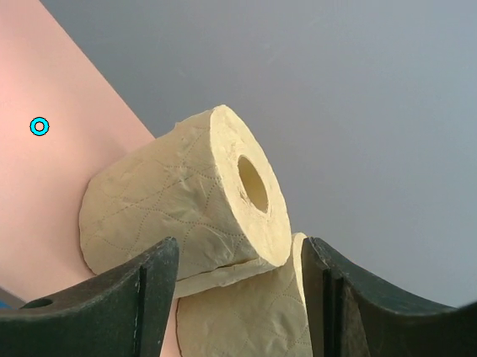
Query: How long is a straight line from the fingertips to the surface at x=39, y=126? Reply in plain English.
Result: Straight-line range from the fingertips to the surface at x=39, y=126: 16.8 centimeters.
